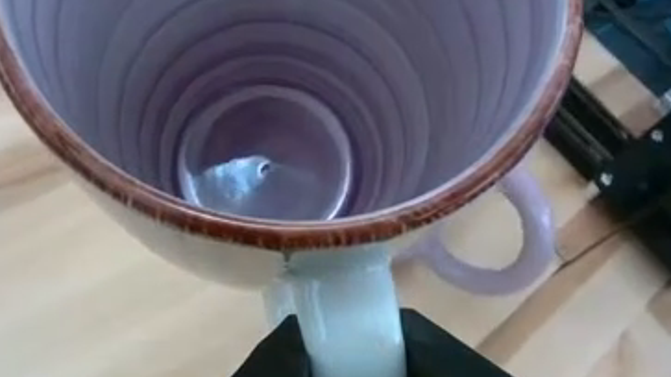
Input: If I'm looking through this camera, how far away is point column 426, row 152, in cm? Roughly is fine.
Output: around 14 centimetres
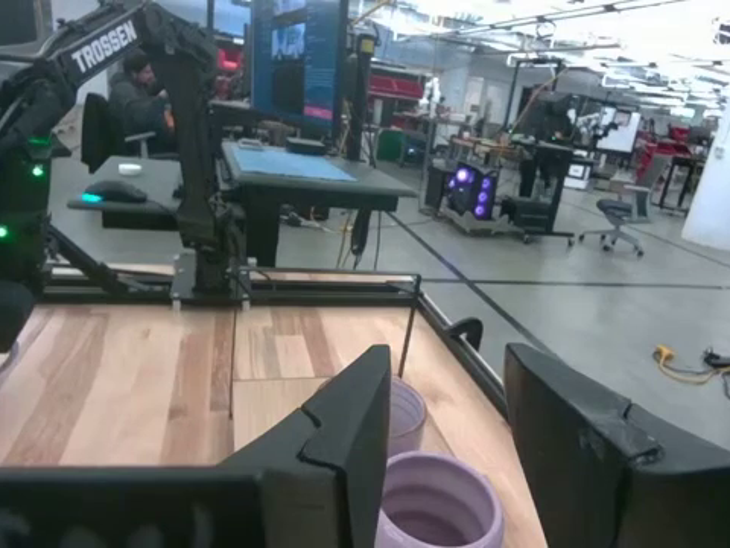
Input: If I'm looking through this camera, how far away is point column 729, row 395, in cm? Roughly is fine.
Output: around 238 centimetres
